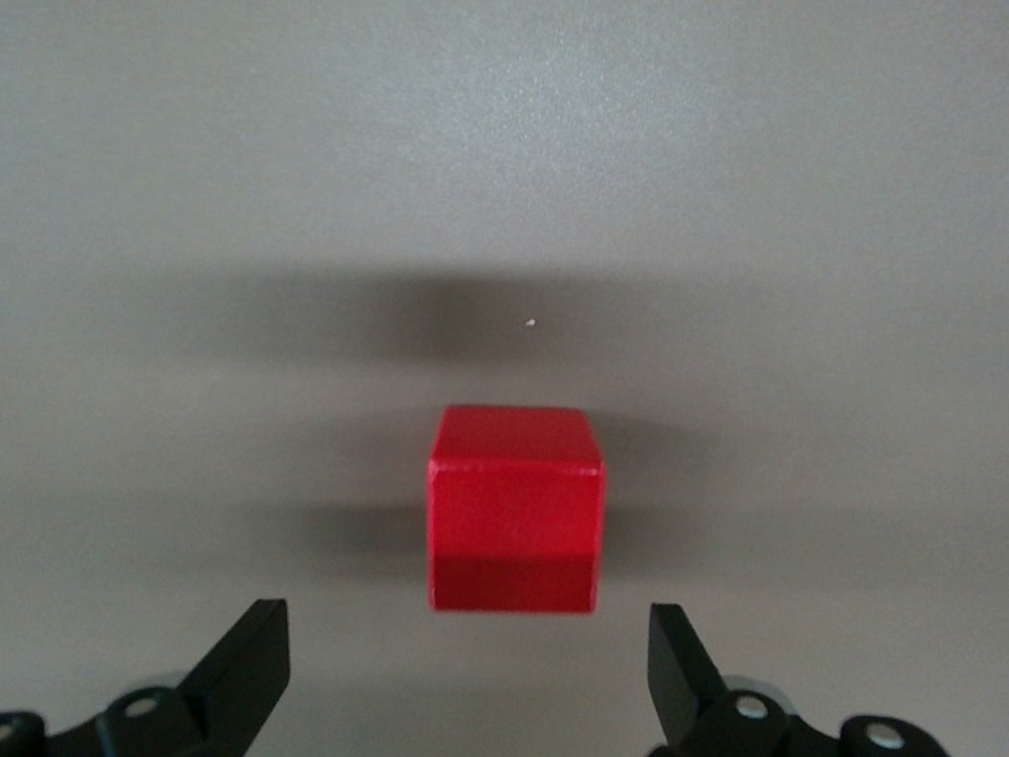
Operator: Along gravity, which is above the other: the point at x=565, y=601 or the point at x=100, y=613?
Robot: the point at x=565, y=601
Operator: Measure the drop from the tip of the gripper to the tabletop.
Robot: 0.060 m
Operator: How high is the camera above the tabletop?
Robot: 0.200 m
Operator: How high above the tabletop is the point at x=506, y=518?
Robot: 0.046 m
